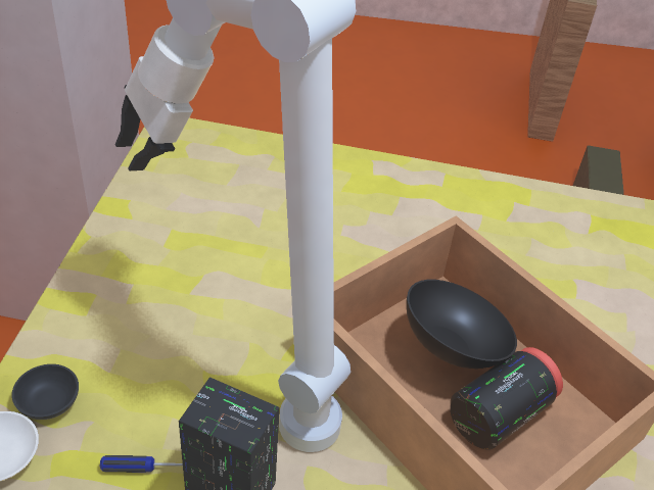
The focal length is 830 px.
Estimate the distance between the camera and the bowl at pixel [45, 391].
114.1 cm.
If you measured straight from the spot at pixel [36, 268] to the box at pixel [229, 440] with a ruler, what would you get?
147.3 cm.
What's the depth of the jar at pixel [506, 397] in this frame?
108.7 cm.
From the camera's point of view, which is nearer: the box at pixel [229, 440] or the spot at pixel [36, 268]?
The box at pixel [229, 440].
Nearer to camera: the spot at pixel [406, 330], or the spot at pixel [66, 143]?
The spot at pixel [406, 330].
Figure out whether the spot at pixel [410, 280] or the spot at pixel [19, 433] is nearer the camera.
The spot at pixel [19, 433].
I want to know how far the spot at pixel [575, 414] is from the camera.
117.6 cm.
